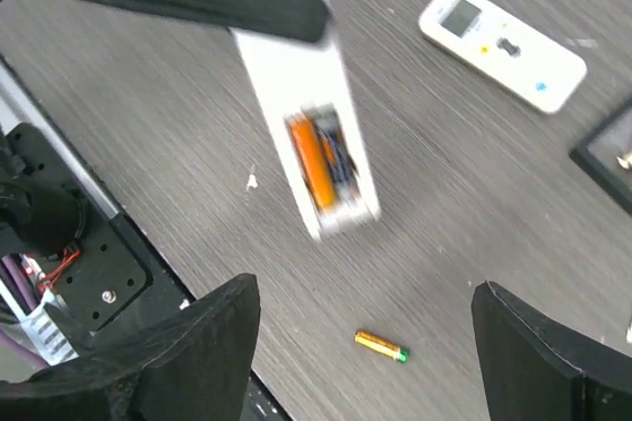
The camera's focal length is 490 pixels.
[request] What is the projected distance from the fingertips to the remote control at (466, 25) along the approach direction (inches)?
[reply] about 11.4 inches
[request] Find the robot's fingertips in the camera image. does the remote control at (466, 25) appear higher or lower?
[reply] higher
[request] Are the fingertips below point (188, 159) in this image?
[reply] yes
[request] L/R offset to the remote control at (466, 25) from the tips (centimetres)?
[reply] 7.4 centimetres right
